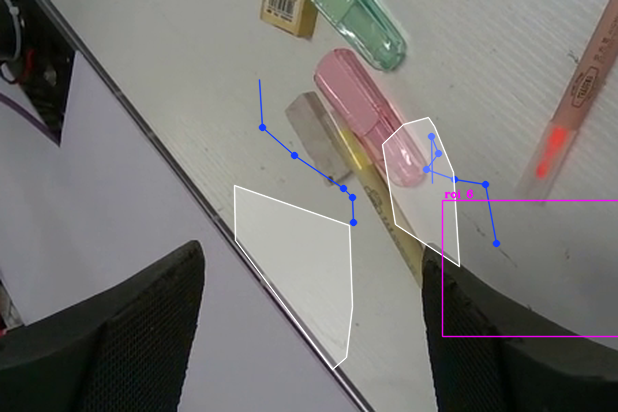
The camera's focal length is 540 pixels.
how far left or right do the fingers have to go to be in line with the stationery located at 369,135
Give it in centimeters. Should be 2.4 cm right.
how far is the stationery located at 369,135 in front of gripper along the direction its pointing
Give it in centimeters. 12.6 cm forward.
